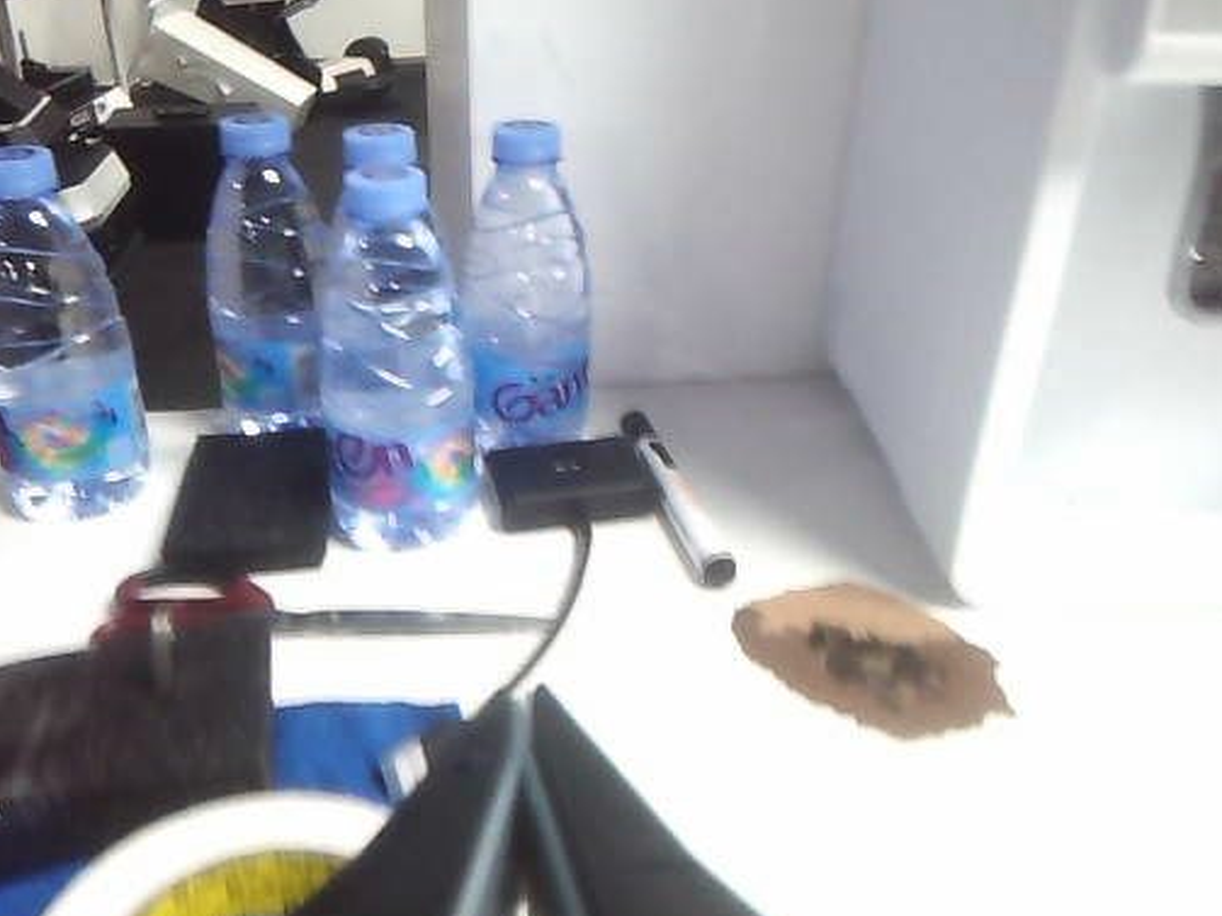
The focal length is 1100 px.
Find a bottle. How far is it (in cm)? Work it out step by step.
Pixel: (47, 326)
Edge pixels: (12, 147), (84, 517)
Size in pixels = sqrt((84 - 12)^2 + (517 - 147)^2) = 377 px
Real size: about 15.9 cm
Depth = focal length * real size / size in pixels = 1100 * 15.9 / 377 = 46.4 cm
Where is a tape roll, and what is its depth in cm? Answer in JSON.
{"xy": [236, 861], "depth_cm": 27.9}
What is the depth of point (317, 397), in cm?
54.3
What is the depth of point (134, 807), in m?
0.302
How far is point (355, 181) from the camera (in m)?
0.415
